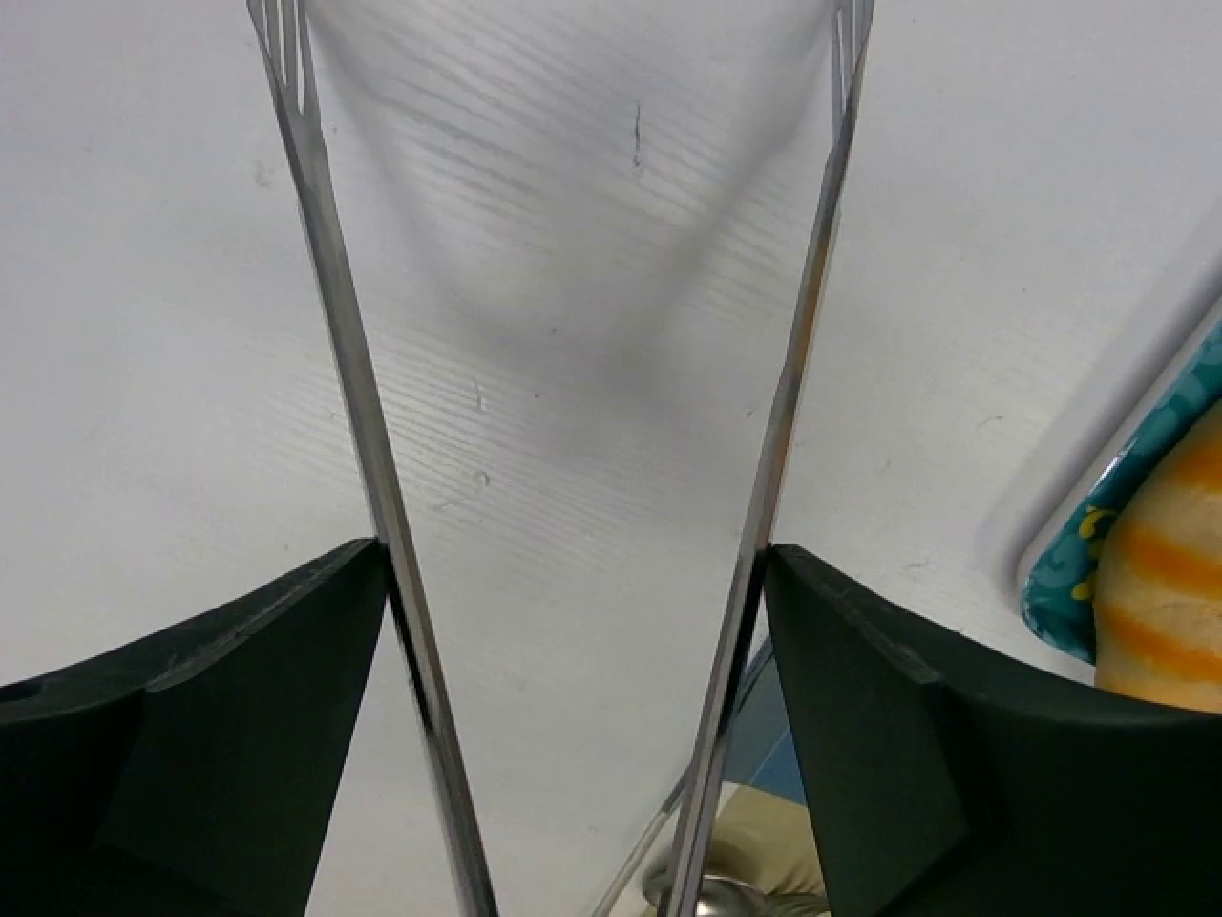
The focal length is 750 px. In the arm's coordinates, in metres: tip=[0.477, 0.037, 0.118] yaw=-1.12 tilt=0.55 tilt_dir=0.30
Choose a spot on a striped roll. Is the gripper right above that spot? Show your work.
Striped roll: pixel (1159, 562)
Going straight down, the gripper lands at: (559, 421)
Error right in the image ≈ 0.186 m
Error up in the image ≈ -0.039 m
Image right, in the arm's axes = (cos(yaw), sin(yaw)) = (cos(-1.12), sin(-1.12)) = (0.436, -0.900)
Image up, in the arm's axes = (-sin(yaw), cos(yaw)) = (0.900, 0.436)
Move = error right × image right + error up × image up = 0.186 × (0.436, -0.900) + (-0.039) × (0.900, 0.436) = (0.046, -0.184) m
Target = tip + move = (0.477, 0.037) + (0.046, -0.184) = (0.523, -0.147) m
Length of the move = √(0.046² + (-0.184)²) = 0.190 m
Lined up (within 0.02 m)? 0.190 ≥ 0.02, so no
